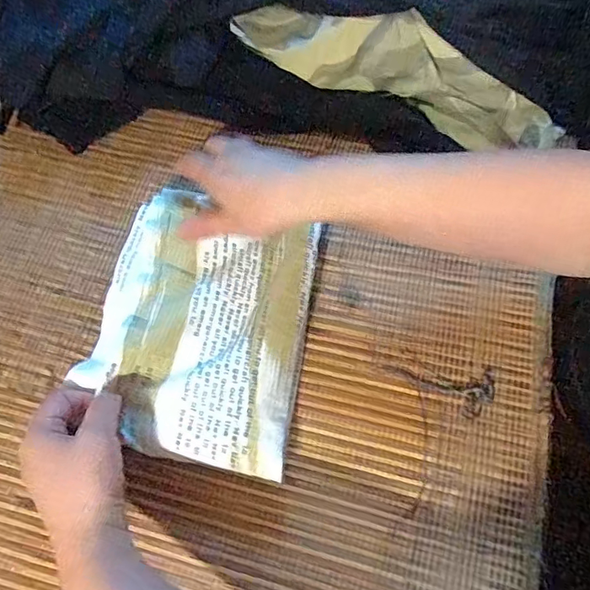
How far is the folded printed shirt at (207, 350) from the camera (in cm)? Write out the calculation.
Opposite edges: (198, 192), (141, 454)
Physical size ~ 20.4 cm
Size in the image = sqrt((198 - 141)**2 + (454 - 192)**2) = 268 px
Focal length ~ 500 px
Distance from the camera = focal length * physical size / size in the image = 500 * 20.4 / 268 = 38.1 cm
